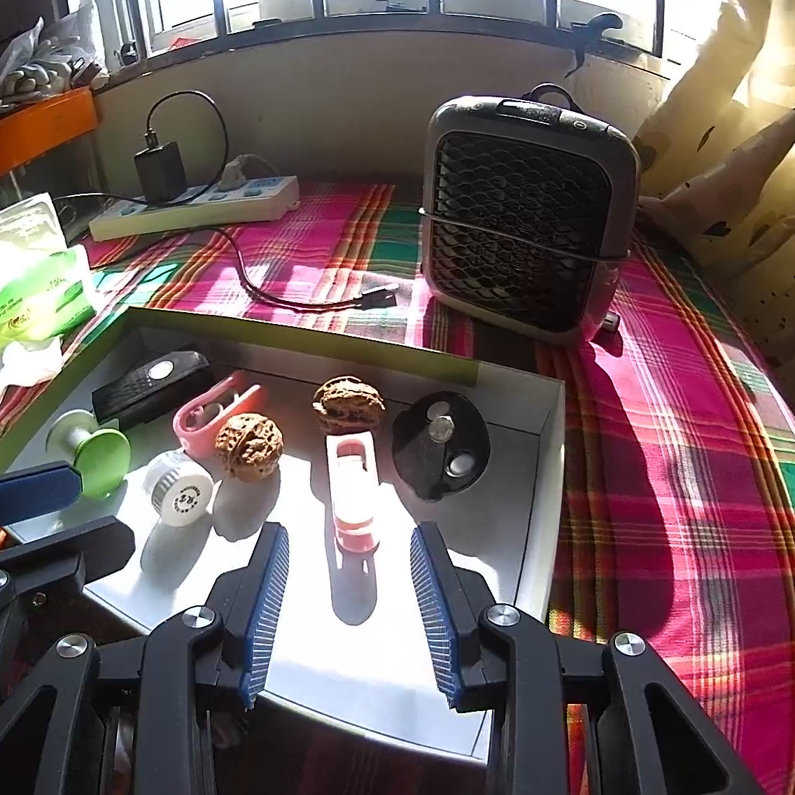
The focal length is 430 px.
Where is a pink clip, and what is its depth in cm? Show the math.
Location: (354, 486)
Edge pixels: (349, 434), (360, 552)
Apparent size = √((360 − 349)² + (552 − 434)²) = 119 px
True size ≈ 4.6 cm
Distance from the camera = focal length × true size / apparent size = 430 × 4.6 / 119 = 16.6 cm
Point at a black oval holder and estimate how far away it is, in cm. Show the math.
Location: (436, 466)
Edge pixels: (394, 463), (486, 426)
Apparent size = √((486 − 394)² + (463 − 426)²) = 99 px
True size ≈ 4.1 cm
Distance from the camera = focal length × true size / apparent size = 430 × 4.1 / 99 = 17.8 cm
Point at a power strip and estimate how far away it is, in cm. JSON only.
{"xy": [264, 198], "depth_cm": 36.7}
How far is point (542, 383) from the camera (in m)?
0.165
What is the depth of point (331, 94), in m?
0.415
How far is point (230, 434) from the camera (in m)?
0.171
